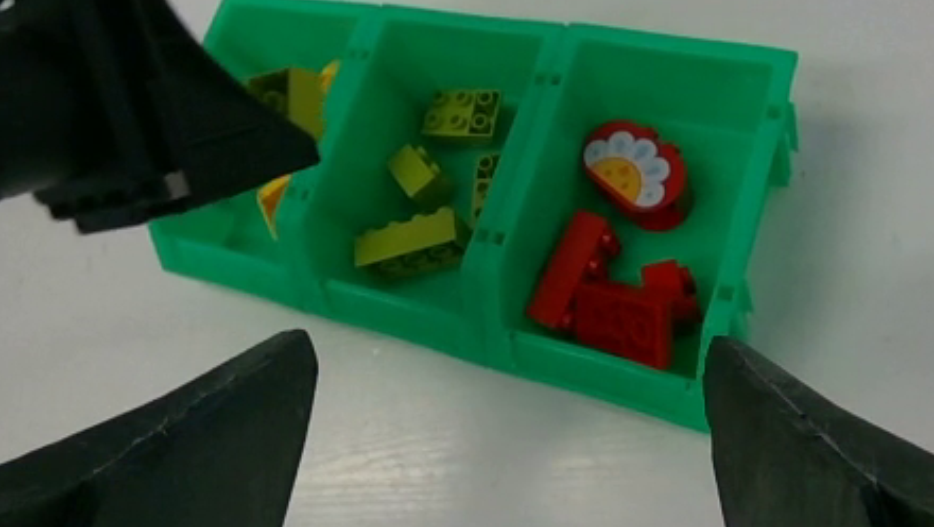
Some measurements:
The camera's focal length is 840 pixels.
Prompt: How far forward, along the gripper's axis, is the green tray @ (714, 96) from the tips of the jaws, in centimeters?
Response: 25.4 cm

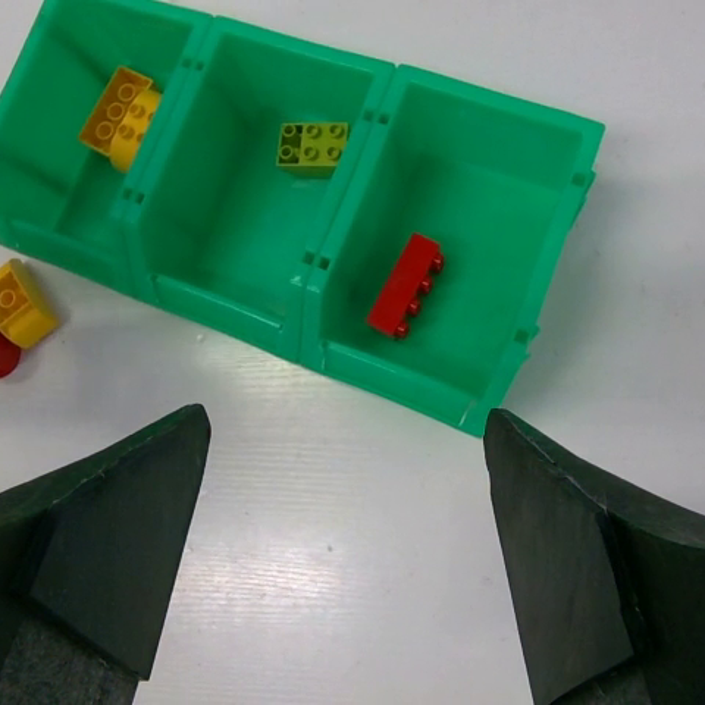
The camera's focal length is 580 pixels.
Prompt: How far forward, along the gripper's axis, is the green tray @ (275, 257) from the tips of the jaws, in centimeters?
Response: 22.3 cm

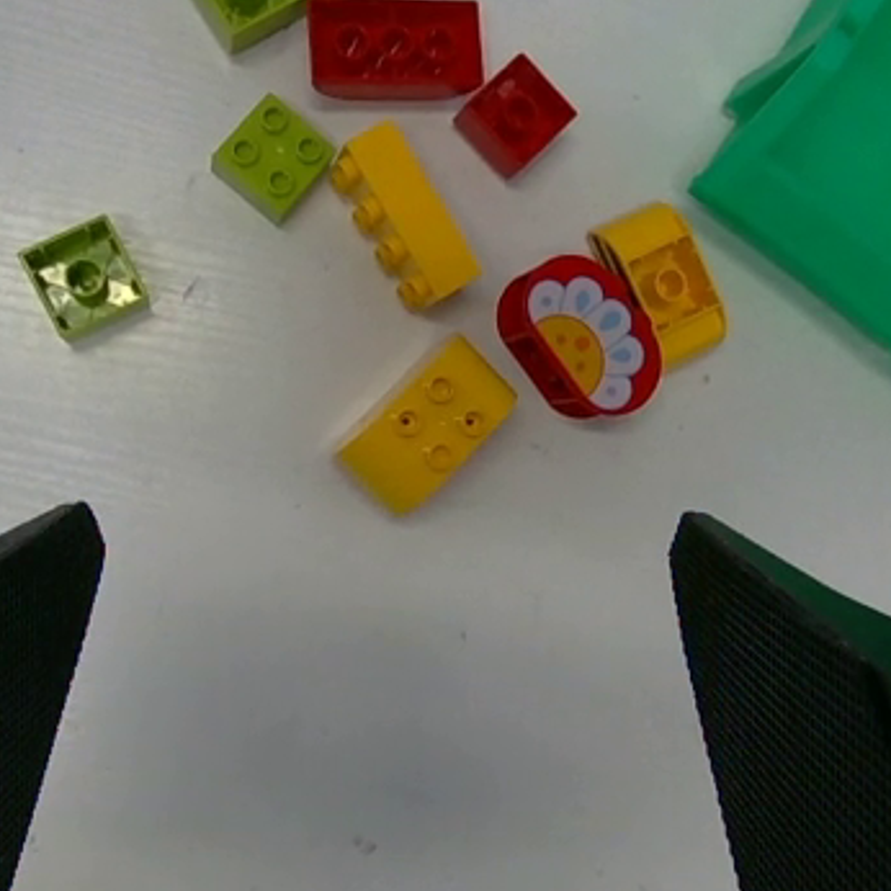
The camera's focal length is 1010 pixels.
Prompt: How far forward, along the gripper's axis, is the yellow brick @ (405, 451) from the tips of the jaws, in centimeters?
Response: 12.3 cm

